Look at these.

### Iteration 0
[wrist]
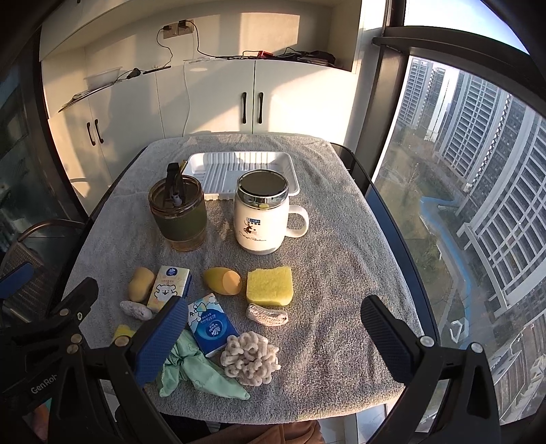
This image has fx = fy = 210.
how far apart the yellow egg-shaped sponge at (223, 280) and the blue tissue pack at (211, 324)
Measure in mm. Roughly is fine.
About 63 mm
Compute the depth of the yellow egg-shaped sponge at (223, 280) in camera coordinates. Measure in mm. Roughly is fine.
About 279 mm
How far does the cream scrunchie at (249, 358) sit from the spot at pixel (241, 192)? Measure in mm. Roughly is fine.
About 215 mm
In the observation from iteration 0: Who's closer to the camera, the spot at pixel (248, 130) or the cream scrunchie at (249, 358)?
The cream scrunchie at (249, 358)

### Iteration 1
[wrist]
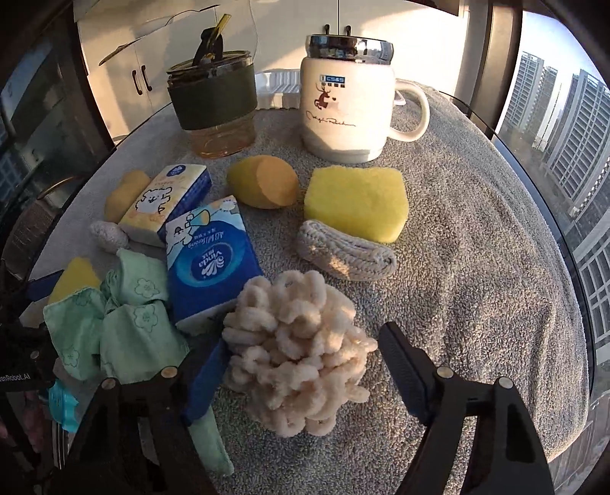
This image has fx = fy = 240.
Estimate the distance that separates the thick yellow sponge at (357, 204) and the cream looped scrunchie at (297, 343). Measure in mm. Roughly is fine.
About 90 mm
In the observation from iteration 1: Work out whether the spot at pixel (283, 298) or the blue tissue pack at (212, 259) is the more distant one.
The blue tissue pack at (212, 259)
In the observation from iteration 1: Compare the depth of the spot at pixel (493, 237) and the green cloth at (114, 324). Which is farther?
The spot at pixel (493, 237)

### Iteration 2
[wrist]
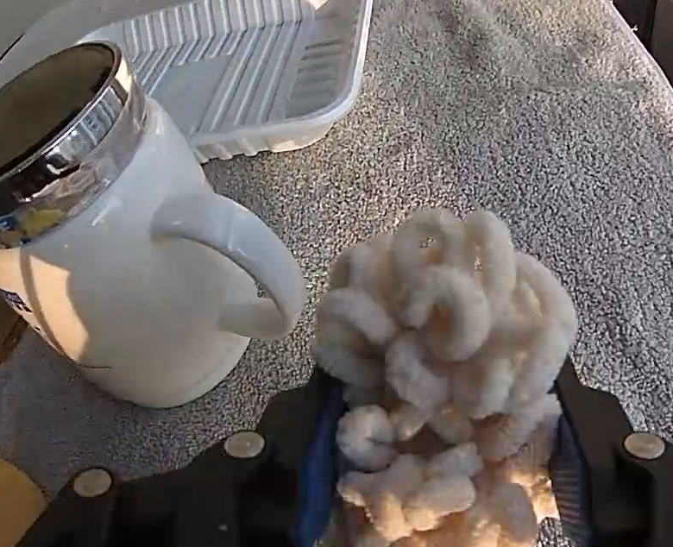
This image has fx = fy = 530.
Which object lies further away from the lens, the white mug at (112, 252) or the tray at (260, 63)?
The tray
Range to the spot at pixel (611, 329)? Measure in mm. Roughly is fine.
About 177 mm
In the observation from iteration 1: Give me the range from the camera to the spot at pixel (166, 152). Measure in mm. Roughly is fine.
About 241 mm
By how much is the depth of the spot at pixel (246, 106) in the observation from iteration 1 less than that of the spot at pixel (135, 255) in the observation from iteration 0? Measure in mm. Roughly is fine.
148 mm
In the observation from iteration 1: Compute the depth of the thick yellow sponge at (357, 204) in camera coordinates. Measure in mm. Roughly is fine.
About 136 mm
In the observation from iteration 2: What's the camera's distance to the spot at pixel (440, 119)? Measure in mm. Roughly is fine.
About 269 mm
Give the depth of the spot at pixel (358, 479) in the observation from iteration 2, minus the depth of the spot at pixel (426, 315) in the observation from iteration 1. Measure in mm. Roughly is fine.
-30 mm
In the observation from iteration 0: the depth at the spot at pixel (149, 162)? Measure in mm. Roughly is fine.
About 554 mm
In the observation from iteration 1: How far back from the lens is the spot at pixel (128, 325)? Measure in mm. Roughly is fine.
About 87 mm
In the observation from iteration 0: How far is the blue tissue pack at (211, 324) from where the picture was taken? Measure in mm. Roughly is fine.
About 245 mm
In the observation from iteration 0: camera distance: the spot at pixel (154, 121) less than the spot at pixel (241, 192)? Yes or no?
No
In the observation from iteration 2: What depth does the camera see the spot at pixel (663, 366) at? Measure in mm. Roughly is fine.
About 161 mm
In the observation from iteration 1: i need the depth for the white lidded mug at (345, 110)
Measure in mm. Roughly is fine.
About 157 mm
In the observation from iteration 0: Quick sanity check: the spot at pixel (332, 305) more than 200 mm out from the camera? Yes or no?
Yes
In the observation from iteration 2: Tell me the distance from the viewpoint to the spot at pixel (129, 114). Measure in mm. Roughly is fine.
About 140 mm
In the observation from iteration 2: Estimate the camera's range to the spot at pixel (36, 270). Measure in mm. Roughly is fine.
About 140 mm
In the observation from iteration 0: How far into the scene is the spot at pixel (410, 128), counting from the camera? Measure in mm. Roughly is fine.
About 683 mm
